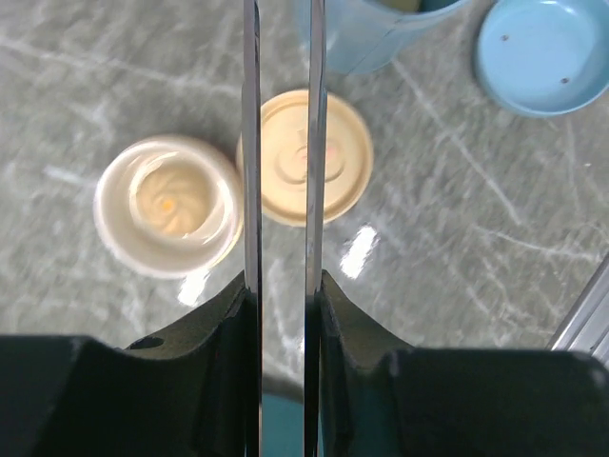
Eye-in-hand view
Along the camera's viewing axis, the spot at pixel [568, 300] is 15 in out.
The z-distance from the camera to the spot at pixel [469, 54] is 13 in.
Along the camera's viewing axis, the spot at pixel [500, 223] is 14 in out.
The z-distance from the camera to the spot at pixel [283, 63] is 13 in.
